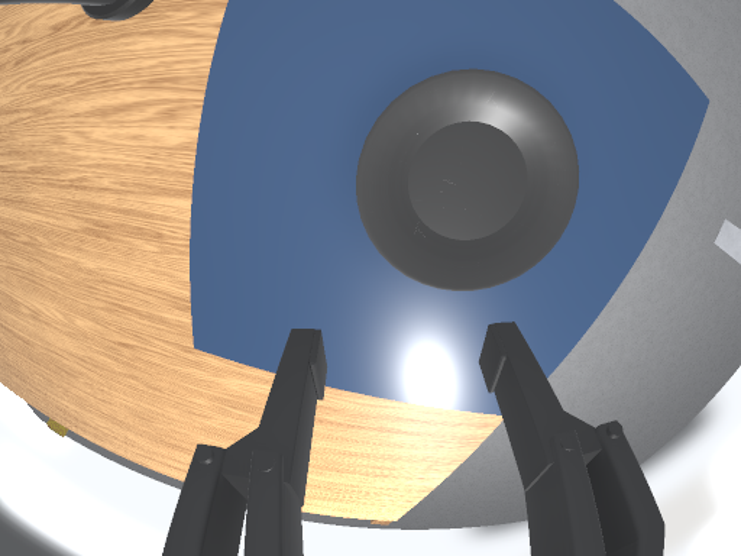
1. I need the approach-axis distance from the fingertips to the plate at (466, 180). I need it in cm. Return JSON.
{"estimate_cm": 13.5}
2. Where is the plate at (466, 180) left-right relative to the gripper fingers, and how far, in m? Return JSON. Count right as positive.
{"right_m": 0.055}
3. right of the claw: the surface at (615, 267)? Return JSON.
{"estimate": true}
